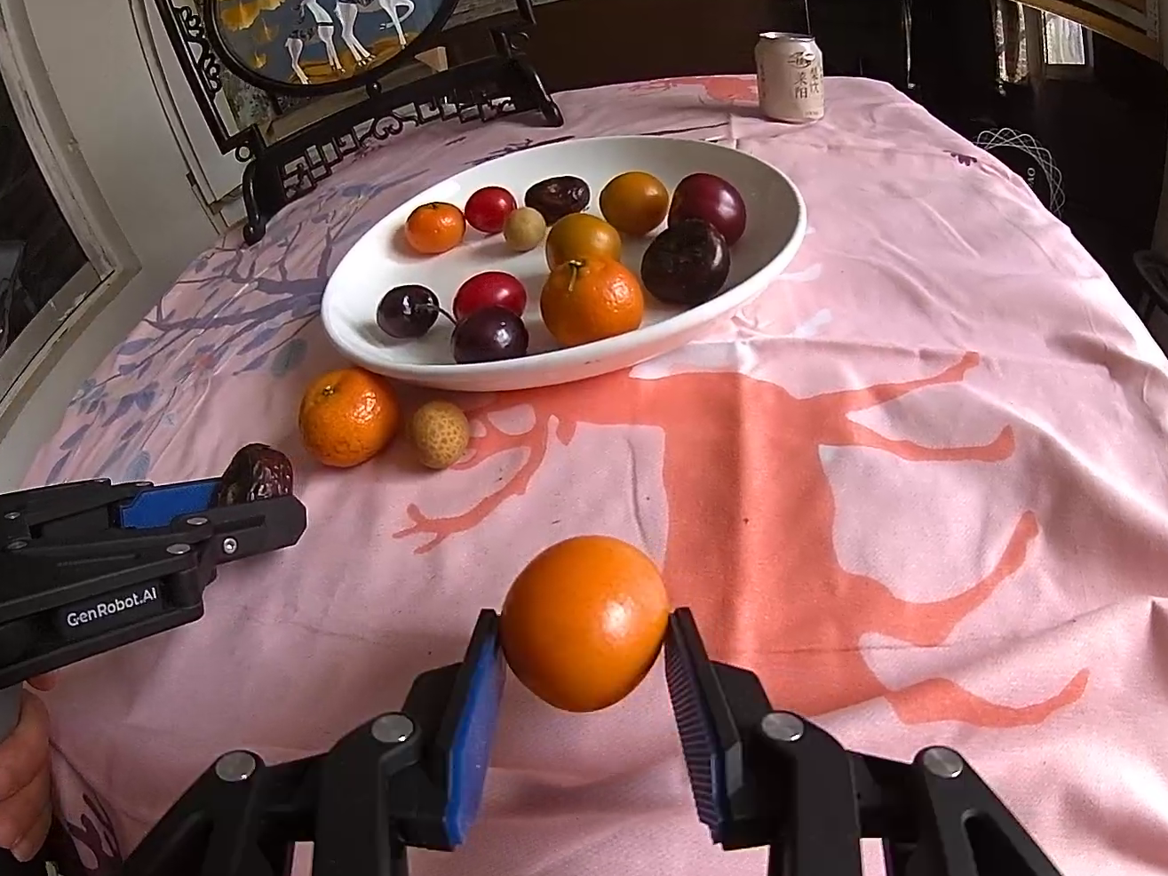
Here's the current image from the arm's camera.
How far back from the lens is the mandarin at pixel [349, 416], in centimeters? 20.0
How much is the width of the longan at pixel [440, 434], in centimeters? 2.3
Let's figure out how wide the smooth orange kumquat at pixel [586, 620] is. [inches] 1.3
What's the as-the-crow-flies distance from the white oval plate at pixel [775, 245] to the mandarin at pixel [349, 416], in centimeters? 19.6
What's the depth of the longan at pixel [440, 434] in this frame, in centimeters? 19.6
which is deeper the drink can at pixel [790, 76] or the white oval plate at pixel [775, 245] drink can
